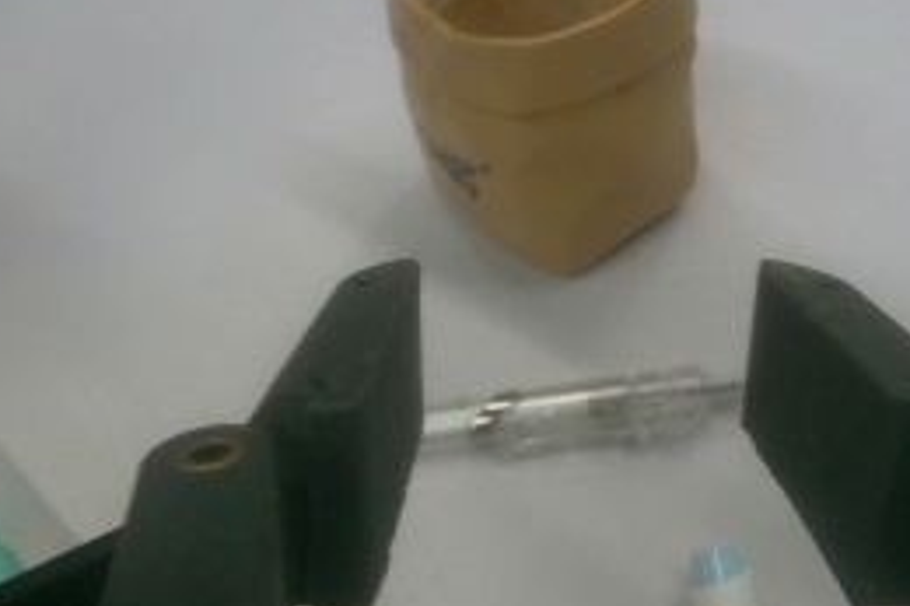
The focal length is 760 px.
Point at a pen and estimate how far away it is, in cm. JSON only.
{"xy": [582, 415], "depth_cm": 17.9}
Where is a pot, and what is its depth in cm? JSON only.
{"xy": [565, 71], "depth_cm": 16.0}
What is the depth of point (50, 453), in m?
0.202
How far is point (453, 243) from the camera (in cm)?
22.8
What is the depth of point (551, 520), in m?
0.169
